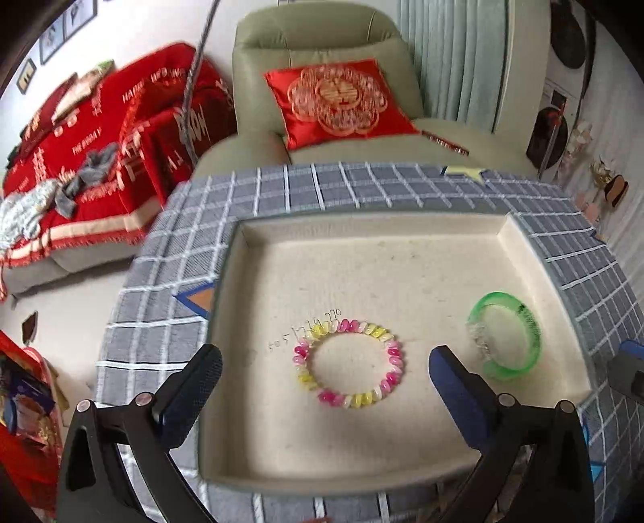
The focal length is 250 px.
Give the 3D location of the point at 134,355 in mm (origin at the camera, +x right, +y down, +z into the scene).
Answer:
(-174, 73, 169)

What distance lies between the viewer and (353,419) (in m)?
0.139

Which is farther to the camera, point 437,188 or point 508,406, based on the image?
point 437,188

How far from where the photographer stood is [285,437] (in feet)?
0.437

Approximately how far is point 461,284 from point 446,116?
1038mm

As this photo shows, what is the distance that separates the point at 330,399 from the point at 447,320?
0.359ft

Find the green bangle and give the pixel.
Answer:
(508, 336)

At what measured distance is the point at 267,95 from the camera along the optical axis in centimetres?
70.0

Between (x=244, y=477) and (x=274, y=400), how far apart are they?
2.39 inches

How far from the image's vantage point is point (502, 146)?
22.49 inches

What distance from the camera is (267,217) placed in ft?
0.720

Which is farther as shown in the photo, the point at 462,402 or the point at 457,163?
the point at 457,163

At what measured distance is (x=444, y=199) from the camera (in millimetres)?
285

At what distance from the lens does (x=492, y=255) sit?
221 mm

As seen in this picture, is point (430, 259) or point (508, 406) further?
point (430, 259)

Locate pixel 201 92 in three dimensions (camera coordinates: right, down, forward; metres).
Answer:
(-0.579, -0.860, 0.824)

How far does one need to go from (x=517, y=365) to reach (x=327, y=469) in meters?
0.165

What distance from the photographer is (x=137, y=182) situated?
55.4 centimetres
